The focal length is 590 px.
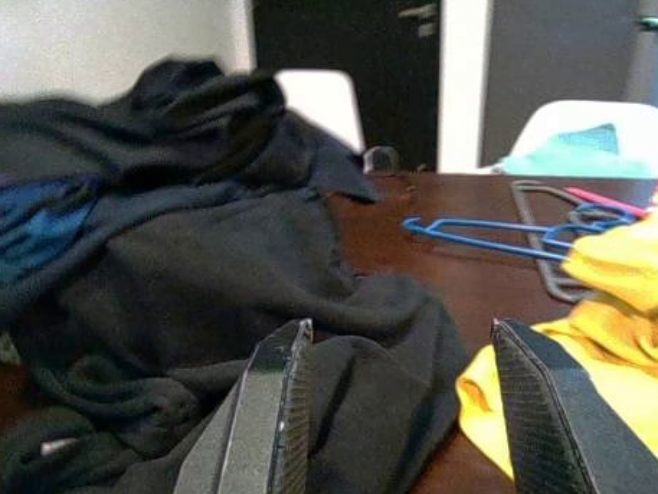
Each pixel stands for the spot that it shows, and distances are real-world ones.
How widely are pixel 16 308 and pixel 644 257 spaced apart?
0.373m

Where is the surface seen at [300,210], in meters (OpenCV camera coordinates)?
(-0.021, -0.025, 0.417)

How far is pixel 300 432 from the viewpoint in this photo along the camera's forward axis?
9.4 centimetres

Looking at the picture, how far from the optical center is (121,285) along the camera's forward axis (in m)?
0.312

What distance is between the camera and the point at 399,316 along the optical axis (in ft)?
1.222

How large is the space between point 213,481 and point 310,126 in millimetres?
429

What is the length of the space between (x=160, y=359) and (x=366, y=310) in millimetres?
126

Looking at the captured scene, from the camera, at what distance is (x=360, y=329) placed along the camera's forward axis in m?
0.351

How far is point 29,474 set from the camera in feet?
0.874

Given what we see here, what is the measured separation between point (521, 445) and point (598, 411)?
0.72 inches

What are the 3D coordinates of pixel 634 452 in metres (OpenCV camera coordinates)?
(0.039, 0.027, 0.074)

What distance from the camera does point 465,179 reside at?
2.901ft

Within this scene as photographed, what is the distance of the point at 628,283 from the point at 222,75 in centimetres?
31.6

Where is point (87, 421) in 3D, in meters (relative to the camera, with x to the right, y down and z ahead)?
(-0.118, 0.085, 0.290)

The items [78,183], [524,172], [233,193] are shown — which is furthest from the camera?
[524,172]

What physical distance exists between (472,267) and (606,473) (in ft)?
1.699

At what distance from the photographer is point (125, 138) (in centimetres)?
37.0

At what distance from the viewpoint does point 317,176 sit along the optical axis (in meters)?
0.464

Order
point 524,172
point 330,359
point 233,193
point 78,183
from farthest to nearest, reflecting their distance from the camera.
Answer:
1. point 524,172
2. point 233,193
3. point 78,183
4. point 330,359

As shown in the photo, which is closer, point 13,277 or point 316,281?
point 13,277

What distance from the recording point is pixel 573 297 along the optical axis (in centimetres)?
50.2

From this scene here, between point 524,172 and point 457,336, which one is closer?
point 457,336

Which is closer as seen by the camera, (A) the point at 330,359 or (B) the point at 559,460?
(B) the point at 559,460
